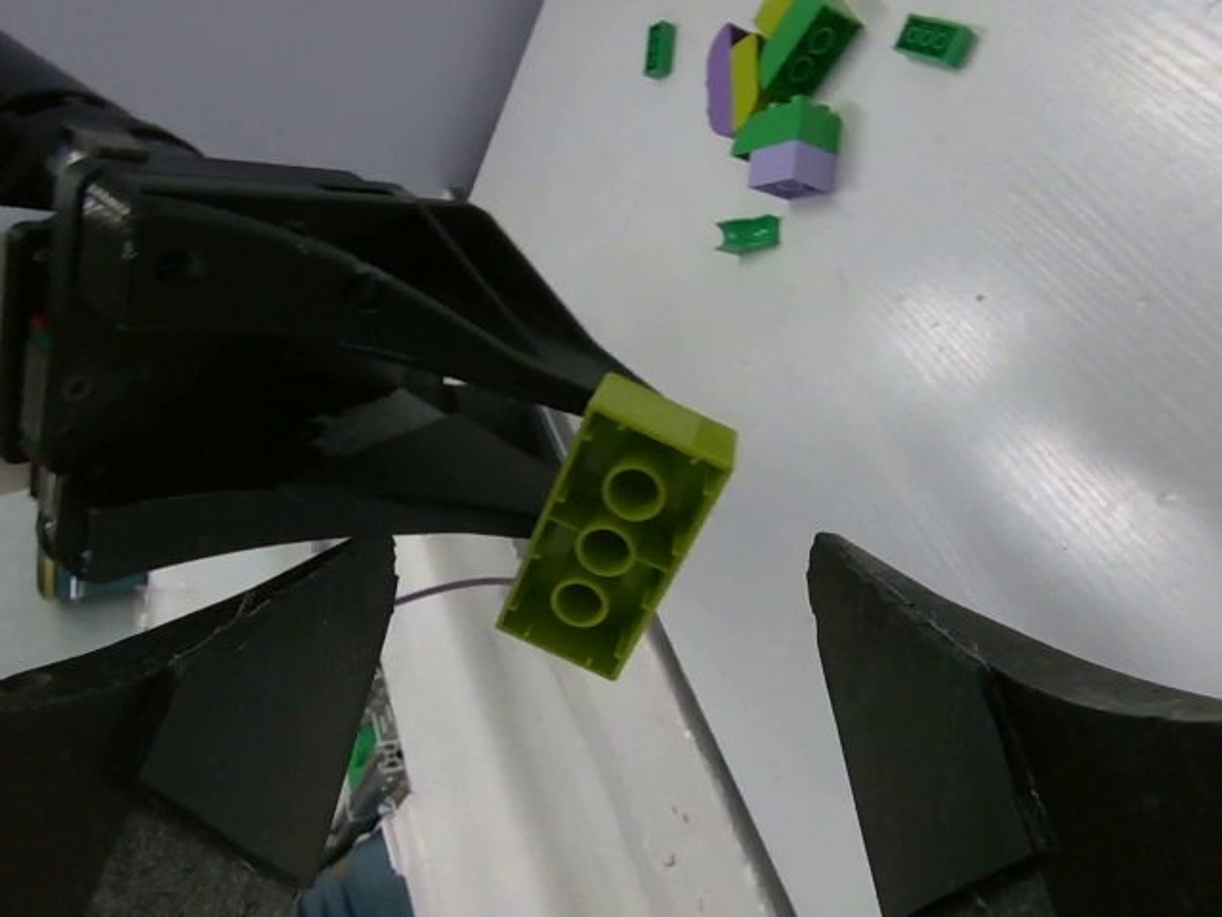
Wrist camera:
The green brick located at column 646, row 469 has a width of 3.0 centimetres.
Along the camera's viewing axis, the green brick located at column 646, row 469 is 15.0 centimetres out.
